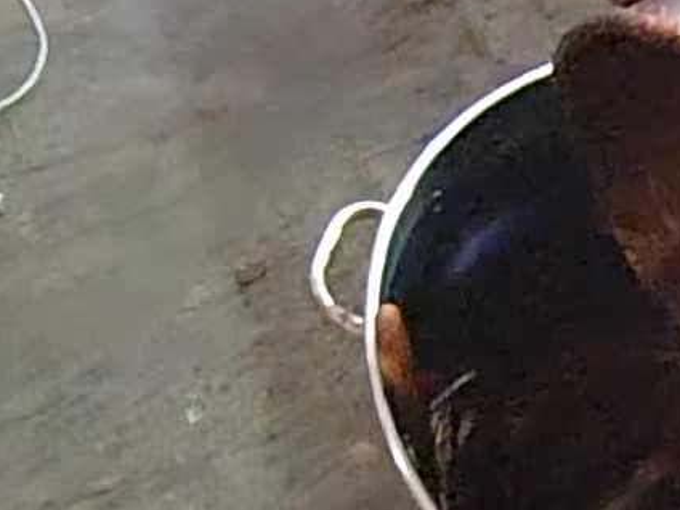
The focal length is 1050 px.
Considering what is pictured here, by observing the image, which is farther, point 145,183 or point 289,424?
point 145,183

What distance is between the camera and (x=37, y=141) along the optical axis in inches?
57.61

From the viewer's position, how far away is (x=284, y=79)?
154.4cm

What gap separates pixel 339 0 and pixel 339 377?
0.623 metres

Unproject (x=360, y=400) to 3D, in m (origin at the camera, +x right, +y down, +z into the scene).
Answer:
(0.024, 0.175, 1.258)

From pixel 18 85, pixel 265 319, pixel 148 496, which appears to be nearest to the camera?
pixel 148 496

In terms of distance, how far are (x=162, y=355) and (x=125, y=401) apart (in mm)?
75

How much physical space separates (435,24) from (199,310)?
0.582m

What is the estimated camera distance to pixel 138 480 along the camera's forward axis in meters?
1.210

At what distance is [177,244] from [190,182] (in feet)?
0.335

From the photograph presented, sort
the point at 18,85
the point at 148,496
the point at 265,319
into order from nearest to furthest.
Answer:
the point at 148,496, the point at 265,319, the point at 18,85

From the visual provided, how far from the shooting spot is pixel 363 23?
158.6 cm

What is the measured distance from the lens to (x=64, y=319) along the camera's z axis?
4.351 feet

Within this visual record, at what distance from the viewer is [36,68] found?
149.9 cm

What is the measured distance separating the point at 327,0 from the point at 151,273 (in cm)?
51.7

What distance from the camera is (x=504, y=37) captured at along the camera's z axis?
61.84 inches

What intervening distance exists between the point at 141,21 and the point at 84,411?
0.620 metres

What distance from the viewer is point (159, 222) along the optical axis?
4.618ft

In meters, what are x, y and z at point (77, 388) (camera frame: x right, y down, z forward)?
(-0.316, 0.162, 1.271)

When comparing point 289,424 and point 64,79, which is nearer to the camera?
point 289,424

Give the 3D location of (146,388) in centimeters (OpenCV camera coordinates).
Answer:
(-23.4, 16.2, 127.4)

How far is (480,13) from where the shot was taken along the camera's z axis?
159.4 centimetres
